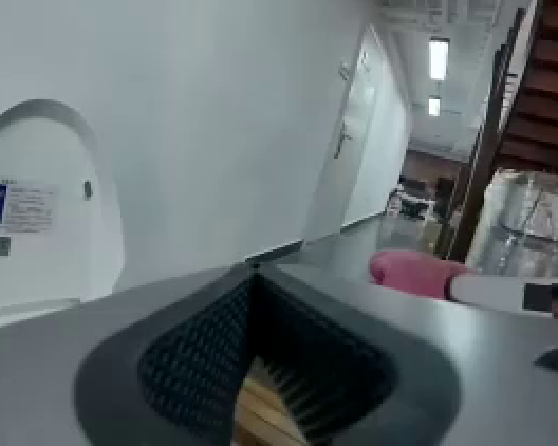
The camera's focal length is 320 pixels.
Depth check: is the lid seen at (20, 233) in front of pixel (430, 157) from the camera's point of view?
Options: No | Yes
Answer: Yes
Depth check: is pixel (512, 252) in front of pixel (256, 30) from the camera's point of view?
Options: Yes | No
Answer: No
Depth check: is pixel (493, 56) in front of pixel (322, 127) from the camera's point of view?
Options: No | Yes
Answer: No
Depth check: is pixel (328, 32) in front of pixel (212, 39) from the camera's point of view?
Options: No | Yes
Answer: No
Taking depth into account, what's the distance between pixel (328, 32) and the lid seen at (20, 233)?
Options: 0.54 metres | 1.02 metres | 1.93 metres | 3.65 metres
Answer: 1.93 metres
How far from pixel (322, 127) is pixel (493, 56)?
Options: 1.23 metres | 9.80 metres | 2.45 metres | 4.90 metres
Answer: 2.45 metres
